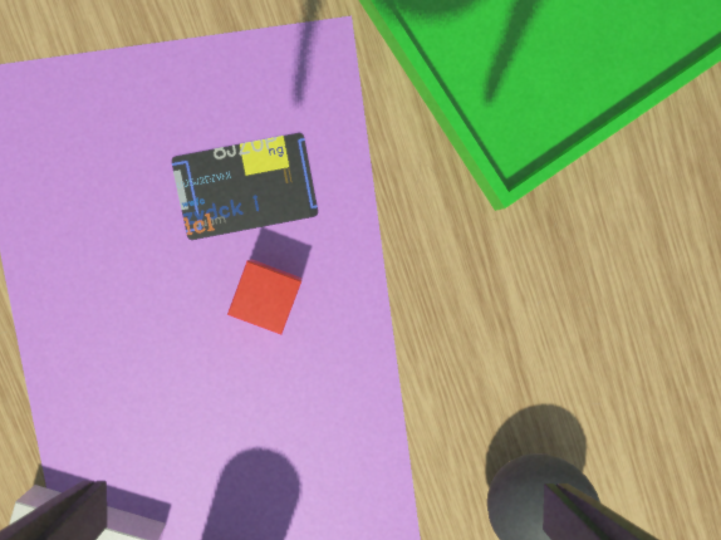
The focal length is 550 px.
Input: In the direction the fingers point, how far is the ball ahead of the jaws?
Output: roughly 7.3 inches
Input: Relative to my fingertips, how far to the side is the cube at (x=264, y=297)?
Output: 1.4 inches to the left
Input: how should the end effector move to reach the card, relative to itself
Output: 2.0 inches to the left, 4.1 inches up and 9.1 inches forward
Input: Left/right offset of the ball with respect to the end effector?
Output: 4.6 inches to the right
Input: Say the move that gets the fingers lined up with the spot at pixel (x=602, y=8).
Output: 6.9 inches to the right and 8.5 inches up
